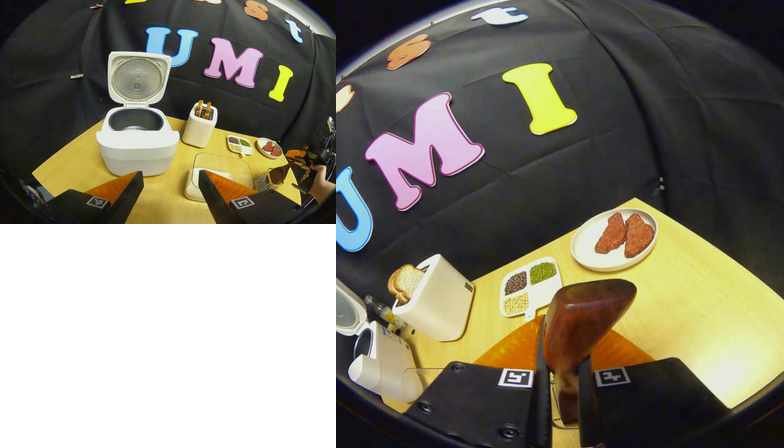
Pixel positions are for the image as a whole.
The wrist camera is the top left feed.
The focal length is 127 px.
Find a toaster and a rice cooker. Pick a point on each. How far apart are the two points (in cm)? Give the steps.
Toaster: pixel (200, 128), depth ≈ 52.8 cm
Rice cooker: pixel (138, 145), depth ≈ 29.2 cm
Offset in the image plane ≈ 20.6 cm
Depth offset = 52.8 − 29.2 = 23.6 cm
Distance = √(offset in the image plane² + depth offset²) = √(20.6² + 23.6²) = 31.3 cm
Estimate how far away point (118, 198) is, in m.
0.080
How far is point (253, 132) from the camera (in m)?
0.807
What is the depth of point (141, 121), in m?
0.546
